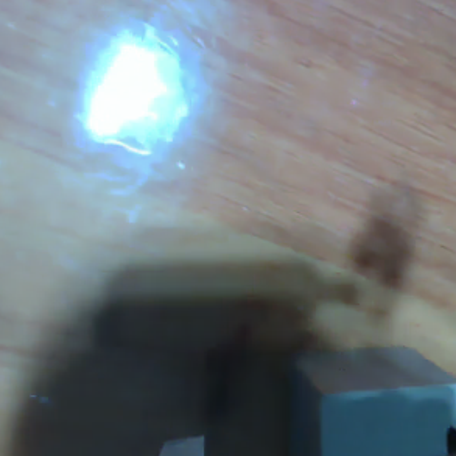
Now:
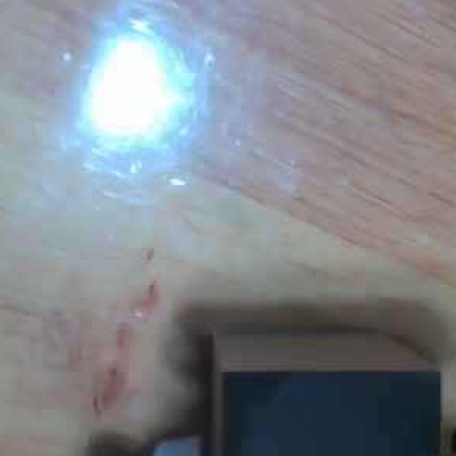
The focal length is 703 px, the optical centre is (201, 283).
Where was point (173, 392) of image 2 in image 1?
[263, 399]
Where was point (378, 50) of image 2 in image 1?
[401, 146]
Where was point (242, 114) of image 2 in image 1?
[305, 197]
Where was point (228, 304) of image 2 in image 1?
[299, 333]
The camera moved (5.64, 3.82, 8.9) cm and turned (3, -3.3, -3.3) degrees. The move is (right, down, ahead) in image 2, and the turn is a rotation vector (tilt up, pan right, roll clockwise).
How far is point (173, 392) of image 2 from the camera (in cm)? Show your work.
Match in image 1: (263, 399)
Lens distortion: small
Without the rotation = (263, 399) rotated by (-3, 3.3, 3.3) degrees = (297, 443)
Shift in x = 297 − 173 = 124 px
Pixels from centre = 297 − 201 = 96 px
Depth = (focal length × move right − pixels from centre × move ahead) / shift = (703 × 5.64 − 96 × 8.9) / 124 = (3964.92 − 854.4) / 124 = 3110.52 / 124 = 25.1 cm
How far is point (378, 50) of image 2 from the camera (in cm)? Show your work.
Match in image 1: (401, 146)
Lens distortion: small
Without the rotation = (401, 146) rotated by (-3, 3.3, 3.3) degrees = (450, 195)
Shift in y = 195 − 50 = 145 px
Pixels from centre = 195 − 283 = -88 px
Depth = (focal length × move down − pixels from centre × move ahead) / shift = (703 × 3.82 − (-88) × 8.9) / 145 = (2685.46 − (-783.2)) / 145 = 3468.66 / 145 = 23.9 cm
